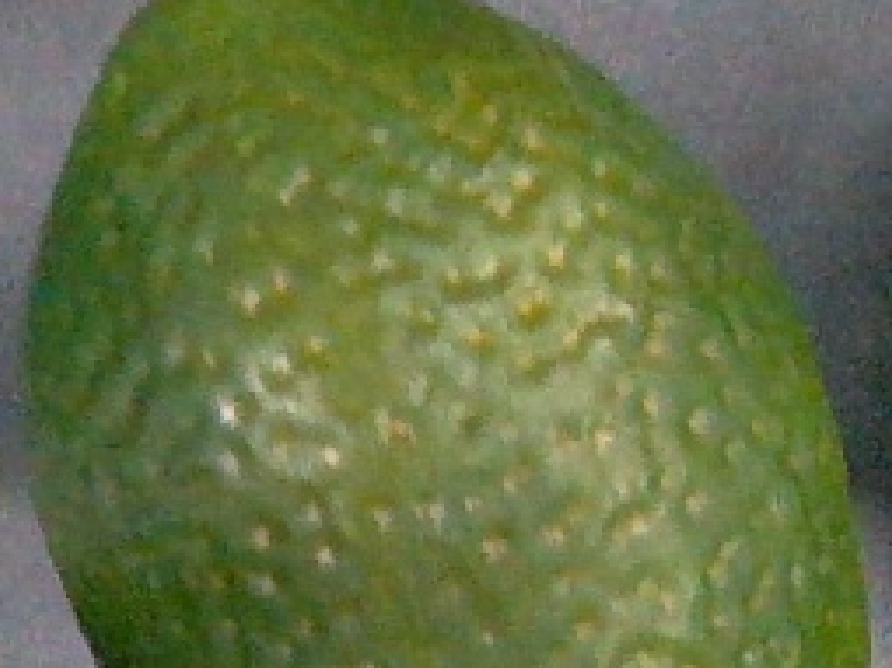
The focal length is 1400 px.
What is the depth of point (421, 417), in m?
0.08
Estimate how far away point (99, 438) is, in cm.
8.4
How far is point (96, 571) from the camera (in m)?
0.09
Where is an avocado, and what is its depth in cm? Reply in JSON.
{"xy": [452, 473], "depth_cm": 7.9}
